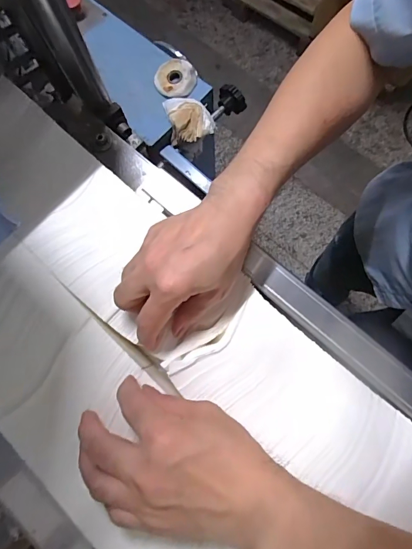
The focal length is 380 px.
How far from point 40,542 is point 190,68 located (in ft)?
2.08

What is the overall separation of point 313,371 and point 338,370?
22 millimetres

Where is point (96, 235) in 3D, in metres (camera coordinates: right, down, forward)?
(-0.110, -0.042, 0.387)

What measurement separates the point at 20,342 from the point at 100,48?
54.4 cm

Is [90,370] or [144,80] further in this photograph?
[144,80]

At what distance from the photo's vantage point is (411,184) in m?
0.46

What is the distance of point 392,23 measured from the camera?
260mm

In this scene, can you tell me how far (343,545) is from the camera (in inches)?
9.73

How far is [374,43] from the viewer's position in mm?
287

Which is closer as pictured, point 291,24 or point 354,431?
point 354,431

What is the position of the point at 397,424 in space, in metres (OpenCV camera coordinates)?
(0.167, 0.126, 0.345)

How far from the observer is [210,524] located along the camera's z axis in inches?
10.79

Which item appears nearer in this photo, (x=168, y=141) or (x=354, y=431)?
(x=354, y=431)

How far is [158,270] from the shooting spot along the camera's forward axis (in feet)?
1.00

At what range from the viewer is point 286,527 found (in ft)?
0.85

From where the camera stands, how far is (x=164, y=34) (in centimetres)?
153.5

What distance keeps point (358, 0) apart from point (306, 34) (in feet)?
4.21

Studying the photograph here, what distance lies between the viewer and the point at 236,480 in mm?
271

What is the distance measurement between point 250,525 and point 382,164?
1.36 metres

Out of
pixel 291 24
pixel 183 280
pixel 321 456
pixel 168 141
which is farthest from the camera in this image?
pixel 291 24

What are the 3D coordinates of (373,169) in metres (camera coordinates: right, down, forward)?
(0.634, -0.398, 1.334)

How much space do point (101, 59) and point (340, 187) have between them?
983mm

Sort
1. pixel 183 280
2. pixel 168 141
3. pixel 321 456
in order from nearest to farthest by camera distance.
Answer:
1. pixel 183 280
2. pixel 321 456
3. pixel 168 141
